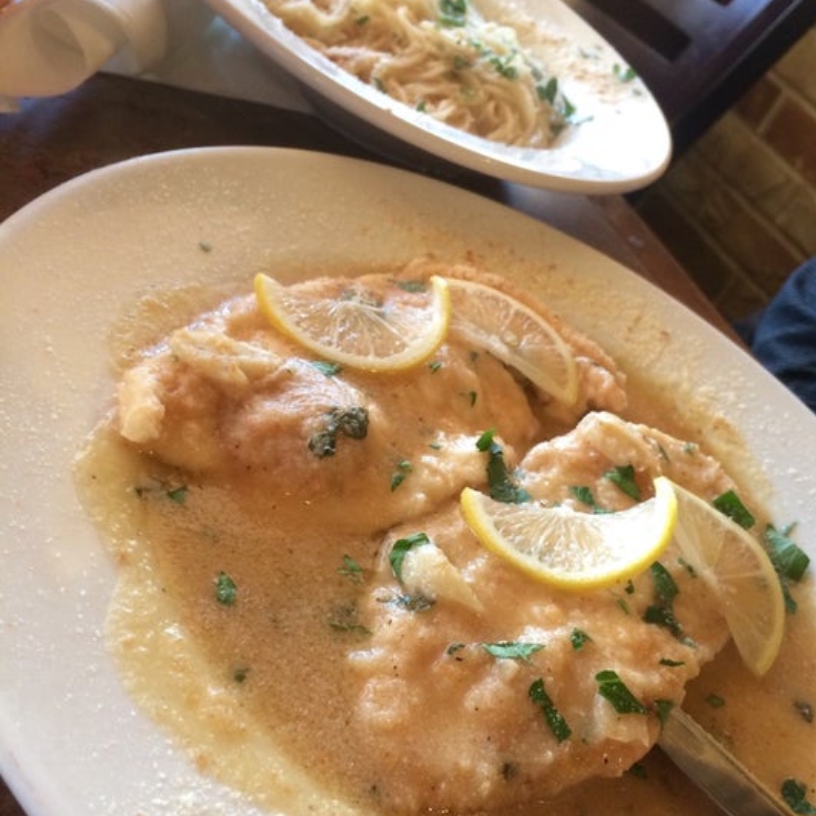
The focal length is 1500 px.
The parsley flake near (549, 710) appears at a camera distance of 34 centimetres.
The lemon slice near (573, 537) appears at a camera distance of 36 centimetres.
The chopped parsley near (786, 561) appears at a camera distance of 41 centimetres.
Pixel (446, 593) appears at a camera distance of 35 centimetres.
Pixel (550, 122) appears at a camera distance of 51 centimetres.
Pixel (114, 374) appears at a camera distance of 35 centimetres.
